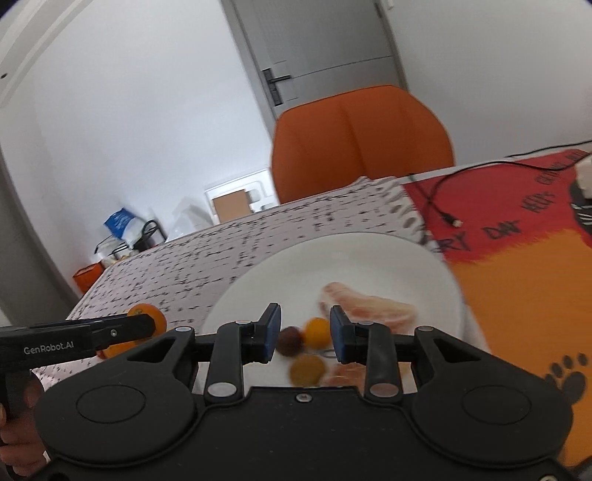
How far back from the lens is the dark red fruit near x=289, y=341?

19.4 centimeters.

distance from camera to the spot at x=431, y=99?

107.6 centimeters.

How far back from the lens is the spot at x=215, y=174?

160.5 centimeters.

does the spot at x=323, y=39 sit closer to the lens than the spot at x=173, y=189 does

Yes.

